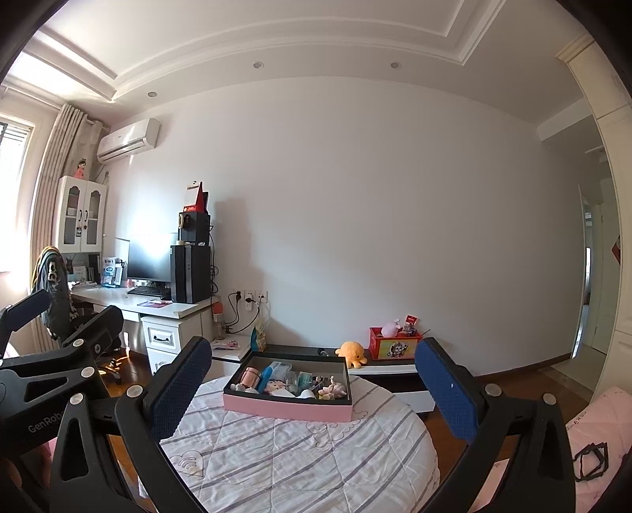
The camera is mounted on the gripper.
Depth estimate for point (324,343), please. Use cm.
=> 167.6 cm.
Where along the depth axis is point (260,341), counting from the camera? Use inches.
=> 61.0 in.
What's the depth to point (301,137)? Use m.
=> 1.646 m.
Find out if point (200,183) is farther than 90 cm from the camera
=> Yes.
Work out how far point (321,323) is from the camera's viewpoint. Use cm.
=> 167.3 cm.
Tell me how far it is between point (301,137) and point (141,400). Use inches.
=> 74.8 in.
